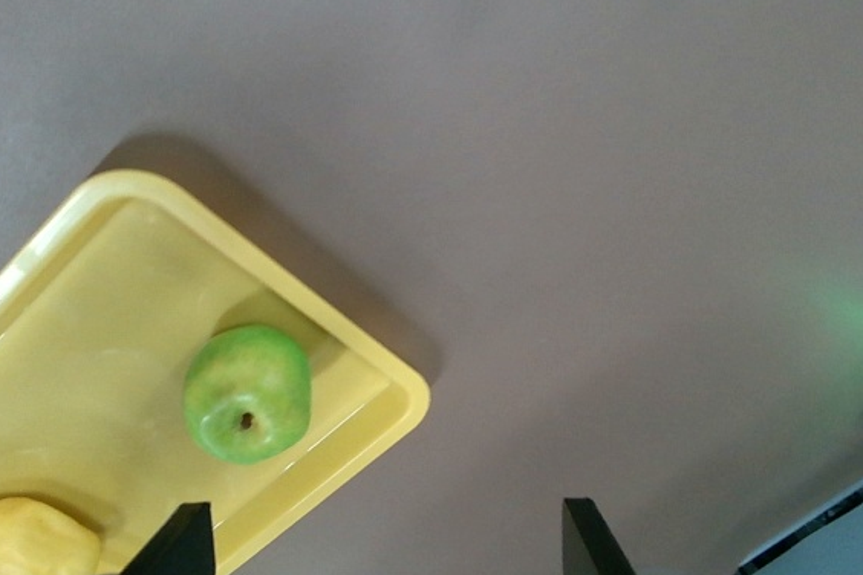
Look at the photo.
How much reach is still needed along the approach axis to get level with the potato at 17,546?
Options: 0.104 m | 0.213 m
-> 0.213 m
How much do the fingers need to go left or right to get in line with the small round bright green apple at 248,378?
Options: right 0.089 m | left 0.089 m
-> left 0.089 m
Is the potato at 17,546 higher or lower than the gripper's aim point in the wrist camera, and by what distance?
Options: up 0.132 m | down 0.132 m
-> down 0.132 m
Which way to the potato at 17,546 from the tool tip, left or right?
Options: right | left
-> left
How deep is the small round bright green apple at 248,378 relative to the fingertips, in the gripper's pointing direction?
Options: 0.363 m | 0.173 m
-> 0.173 m
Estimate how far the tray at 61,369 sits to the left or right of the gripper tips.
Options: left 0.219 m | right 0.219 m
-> left 0.219 m
